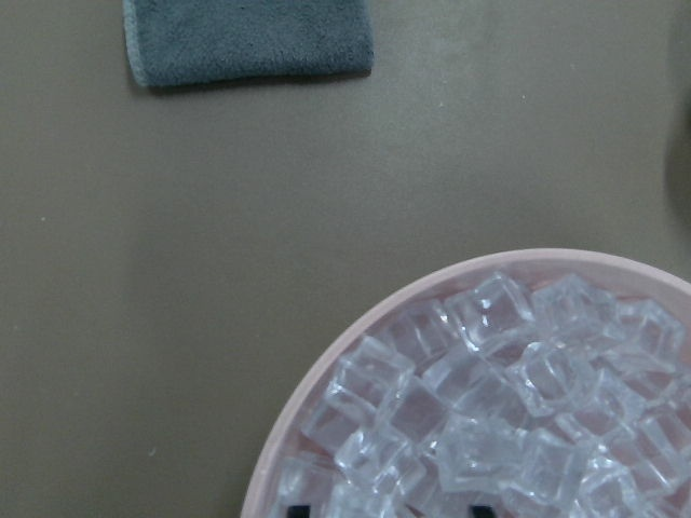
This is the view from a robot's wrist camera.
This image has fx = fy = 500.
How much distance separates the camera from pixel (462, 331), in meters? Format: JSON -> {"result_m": 0.181}
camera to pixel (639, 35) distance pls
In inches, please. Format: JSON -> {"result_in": 11.2}
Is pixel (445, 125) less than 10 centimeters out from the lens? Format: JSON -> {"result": false}
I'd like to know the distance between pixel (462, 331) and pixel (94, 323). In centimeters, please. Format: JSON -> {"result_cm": 17.4}
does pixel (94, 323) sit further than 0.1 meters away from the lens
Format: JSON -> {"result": true}
